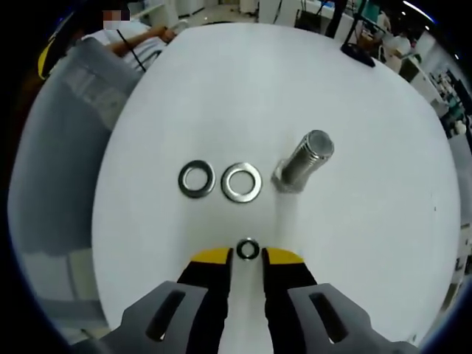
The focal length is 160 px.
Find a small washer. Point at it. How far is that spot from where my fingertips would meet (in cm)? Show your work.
Where the fingertips would meet: at (246, 251), depth ≈ 12.5 cm
Small washer: at (197, 164), depth ≈ 14.2 cm
Forward = object depth - fingertip depth = 14.2 - 12.5 = 1.7 cm
Right of the fingertips ≈ -4.6 cm
Down from the fingertips ≈ -7.7 cm
Total distance = sqrt(forward^2 + right^2 + down^2) = sqrt(1.7^2 + (-4.6)^2 + (-7.7)^2) = 9.1 cm
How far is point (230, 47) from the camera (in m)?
0.203
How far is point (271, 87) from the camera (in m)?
0.169
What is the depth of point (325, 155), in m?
0.073
